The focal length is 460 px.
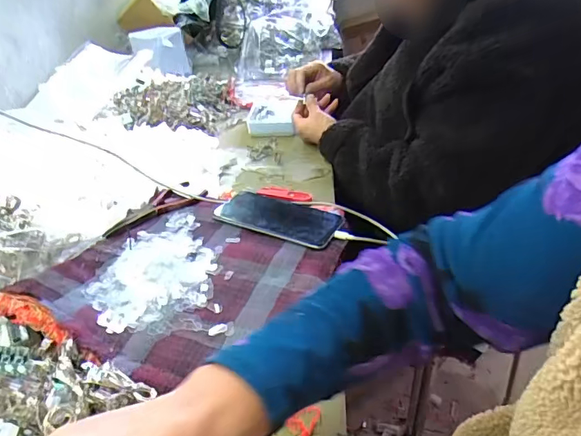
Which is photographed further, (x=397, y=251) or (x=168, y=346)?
(x=168, y=346)

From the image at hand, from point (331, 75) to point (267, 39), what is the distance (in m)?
0.610

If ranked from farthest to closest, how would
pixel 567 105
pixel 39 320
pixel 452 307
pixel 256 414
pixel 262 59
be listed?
pixel 262 59, pixel 567 105, pixel 39 320, pixel 452 307, pixel 256 414

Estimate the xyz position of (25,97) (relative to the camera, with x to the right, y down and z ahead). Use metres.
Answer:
(-0.578, -0.263, 0.992)

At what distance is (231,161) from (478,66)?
0.412 meters

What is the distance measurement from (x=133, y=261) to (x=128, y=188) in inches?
8.11

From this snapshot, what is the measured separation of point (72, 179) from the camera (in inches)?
27.94

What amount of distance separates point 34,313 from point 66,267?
10.4 cm

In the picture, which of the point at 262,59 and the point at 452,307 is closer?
the point at 452,307

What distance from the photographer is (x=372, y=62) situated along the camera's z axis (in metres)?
0.884

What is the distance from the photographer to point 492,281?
305 mm

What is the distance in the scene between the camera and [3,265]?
1.644 feet

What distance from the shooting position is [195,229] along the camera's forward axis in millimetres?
592

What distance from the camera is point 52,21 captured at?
3.730ft

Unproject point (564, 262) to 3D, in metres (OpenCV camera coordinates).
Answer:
(0.167, 0.027, 0.287)

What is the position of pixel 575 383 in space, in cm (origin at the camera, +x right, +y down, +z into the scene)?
(13.9, 8.1, 23.0)

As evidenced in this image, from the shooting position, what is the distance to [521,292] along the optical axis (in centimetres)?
30.2

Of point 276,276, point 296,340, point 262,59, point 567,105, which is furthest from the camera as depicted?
point 262,59

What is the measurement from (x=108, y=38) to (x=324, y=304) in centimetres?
142.6

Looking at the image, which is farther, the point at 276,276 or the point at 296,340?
the point at 276,276

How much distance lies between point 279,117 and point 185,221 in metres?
0.398

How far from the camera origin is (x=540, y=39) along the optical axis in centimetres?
57.7

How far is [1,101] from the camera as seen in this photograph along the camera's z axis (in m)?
0.935
